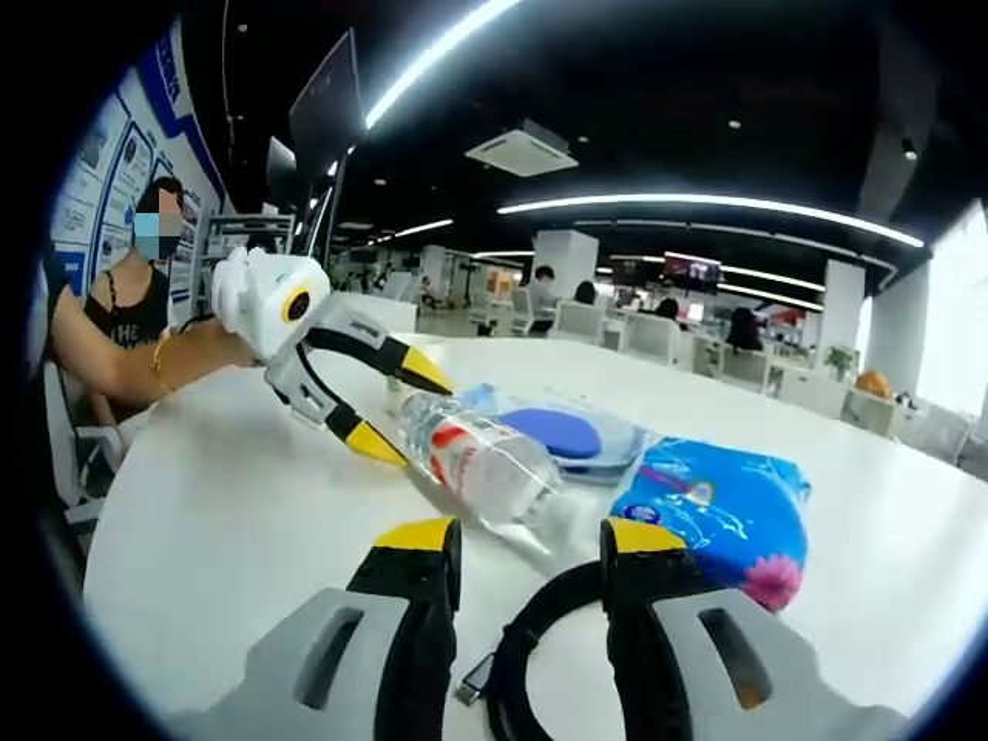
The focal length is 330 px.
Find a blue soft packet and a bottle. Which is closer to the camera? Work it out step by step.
Blue soft packet: pixel (732, 502), depth ≈ 16.0 cm
Bottle: pixel (502, 471), depth ≈ 19.2 cm
Depths: 16.0 < 19.2
Answer: blue soft packet
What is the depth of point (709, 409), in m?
0.547
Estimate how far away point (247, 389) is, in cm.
32.7
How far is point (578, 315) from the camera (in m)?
3.171
